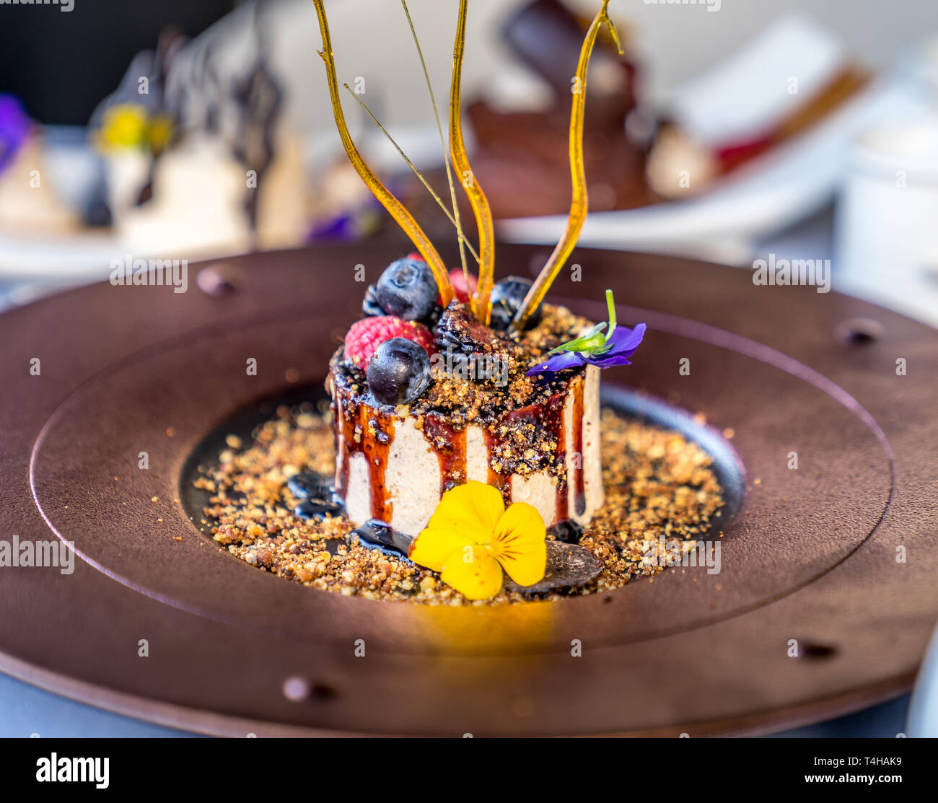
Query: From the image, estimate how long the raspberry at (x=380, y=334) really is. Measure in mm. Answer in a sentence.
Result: Based on the photo, the length of the raspberry at (x=380, y=334) is estimated at 20mm.
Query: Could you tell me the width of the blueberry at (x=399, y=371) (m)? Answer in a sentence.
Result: Side to side, the width of the blueberry at (x=399, y=371) is about 0.015m.
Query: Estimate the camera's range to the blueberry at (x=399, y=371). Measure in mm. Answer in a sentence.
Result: The camera sees the blueberry at (x=399, y=371) at a depth of 348mm.
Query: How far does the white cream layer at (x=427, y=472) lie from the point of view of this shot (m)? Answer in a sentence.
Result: In camera coordinates, the white cream layer at (x=427, y=472) has a depth of 0.365m.
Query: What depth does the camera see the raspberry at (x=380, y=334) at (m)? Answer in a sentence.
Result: The estimated depth of the raspberry at (x=380, y=334) from the camera is 0.365m.
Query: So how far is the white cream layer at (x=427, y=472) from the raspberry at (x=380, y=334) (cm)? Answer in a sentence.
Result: The straight-line distance between the white cream layer at (x=427, y=472) and the raspberry at (x=380, y=334) is 3.4cm.
